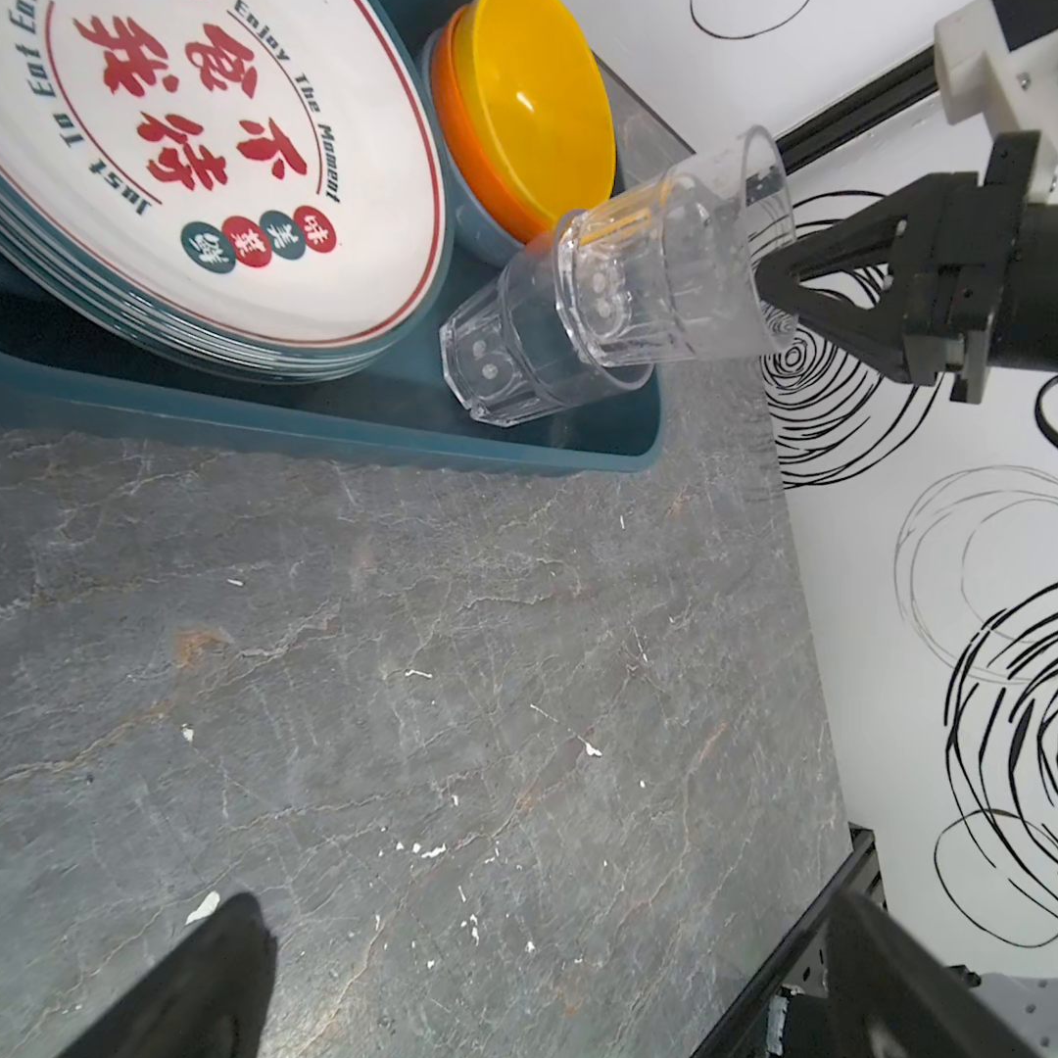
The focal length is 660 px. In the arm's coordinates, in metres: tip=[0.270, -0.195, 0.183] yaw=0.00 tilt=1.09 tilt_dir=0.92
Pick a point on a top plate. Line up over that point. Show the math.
Top plate: at (181, 92)
Spot straight below the gripper: (110, 850)
Offset right in the image: about -0.030 m (as if seen from straight overhead; perspective puts the point's pixel right of the landing spot)
Offset up in the image: about 0.241 m
Image right, in the arm's axes = (cos(yaw), sin(yaw)) = (cos(0.00), sin(0.00)) = (1.000, 0.000)
Image up, in the arm's axes = (-sin(yaw), cos(yaw)) = (0.000, 1.000)
Move = offset right * image right + offset up * image up = -0.030 * (1.000, 0.000) + 0.241 * (0.000, 1.000) = (-0.030, 0.241) m
Goal = tip + move = (0.270, -0.195) + (-0.030, 0.241) = (0.240, 0.046) m
Distance to move = sqrt((-0.030)^2 + 0.241^2) = 0.243 m
Lined up to begin with (within 0.02 m)? 0.243 >= 0.02, so no
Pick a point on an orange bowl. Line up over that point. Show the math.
Orange bowl: at (502, 203)
Spot straight below the gripper: (110, 850)
Offset right in the image: about 0.104 m
Offset up in the image: about 0.273 m
Image right, in the arm's axes = (cos(yaw), sin(yaw)) = (cos(0.00), sin(0.00)) = (1.000, 0.000)
Image up, in the arm's axes = (-sin(yaw), cos(yaw)) = (0.000, 1.000)
Move = offset right * image right + offset up * image up = 0.104 * (1.000, 0.000) + 0.273 * (0.000, 1.000) = (0.104, 0.273) m
Goal = tip + move = (0.270, -0.195) + (0.104, 0.273) = (0.374, 0.078) m
Distance to move = sqrt(0.104^2 + 0.273^2) = 0.292 m
Lined up to begin with (within 0.02 m)? 0.292 >= 0.02, so no
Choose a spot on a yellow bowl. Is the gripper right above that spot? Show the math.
Yellow bowl: at (528, 72)
Spot straight below the gripper: (110, 850)
Offset right in the image: about 0.117 m
Offset up in the image: about 0.363 m
Image right, in the arm's axes = (cos(yaw), sin(yaw)) = (cos(0.00), sin(0.00)) = (1.000, 0.000)
Image up, in the arm's axes = (-sin(yaw), cos(yaw)) = (0.000, 1.000)
Move = offset right * image right + offset up * image up = 0.117 * (1.000, 0.000) + 0.363 * (0.000, 1.000) = (0.117, 0.363) m
Goal = tip + move = (0.270, -0.195) + (0.117, 0.363) = (0.387, 0.168) m
Distance to move = sqrt(0.117^2 + 0.363^2) = 0.381 m
Lined up (within 0.02 m)? 0.381 >= 0.02, so no
